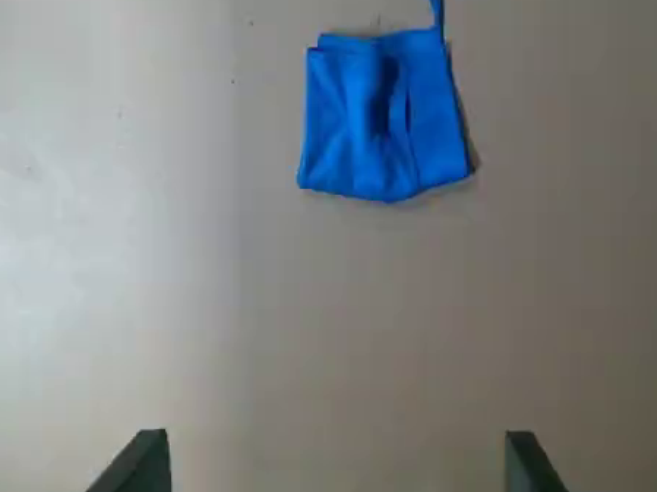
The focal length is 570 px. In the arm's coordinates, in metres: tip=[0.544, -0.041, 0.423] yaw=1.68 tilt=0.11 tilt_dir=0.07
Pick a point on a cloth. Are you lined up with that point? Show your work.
Cloth: pixel (385, 136)
Where the gripper would land: (366, 199)
Offset right in the picture ≈ 0.018 m
Offset up in the picture ≈ 0.060 m
Picture right, in the arm's axes = (cos(yaw), sin(yaw)) = (cos(1.68), sin(1.68)) = (-0.109, 0.994)
Picture up, in the arm's axes = (-sin(yaw), cos(yaw)) = (-0.994, -0.109)
Move = offset right × picture right + offset up × picture up = 0.018 × (-0.109, 0.994) + 0.060 × (-0.994, -0.109) = (-0.062, 0.011) m
New position = tip + move = (0.544, -0.041) + (-0.062, 0.011) = (0.482, -0.030) m
Distance to move = √((-0.062)² + 0.011²) = 0.063 m
Lined up (within 0.02 m)? 0.063 ≥ 0.02, so no
